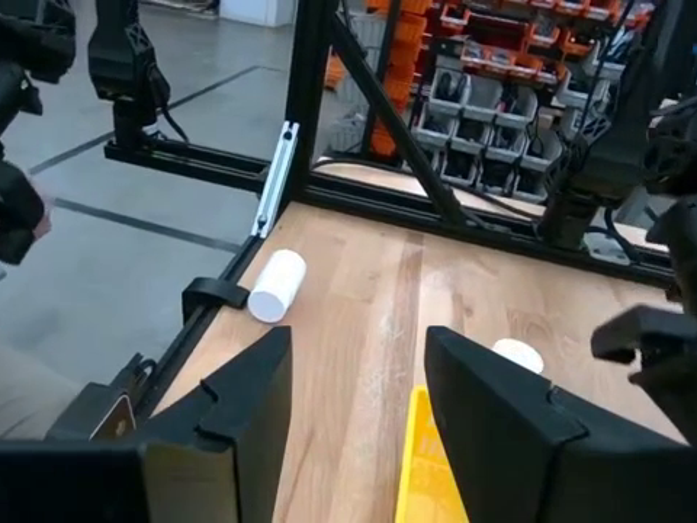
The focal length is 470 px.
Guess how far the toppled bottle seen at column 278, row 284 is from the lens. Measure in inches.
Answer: Somewhere near 16.9 inches.
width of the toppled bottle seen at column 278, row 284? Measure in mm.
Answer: Probably around 38 millimetres.
